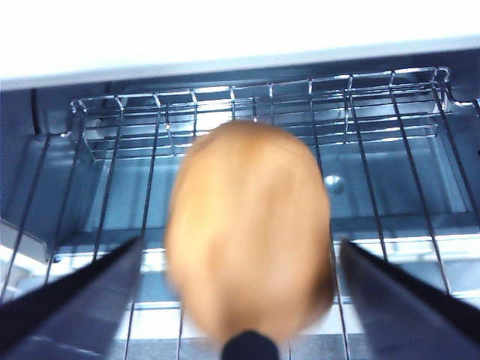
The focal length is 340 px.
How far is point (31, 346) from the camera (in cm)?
7.5
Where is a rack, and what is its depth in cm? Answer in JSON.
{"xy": [390, 112], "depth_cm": 25.1}
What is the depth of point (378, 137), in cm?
25.1
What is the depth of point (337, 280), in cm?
21.4
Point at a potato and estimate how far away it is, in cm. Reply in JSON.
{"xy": [251, 233], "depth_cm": 8.0}
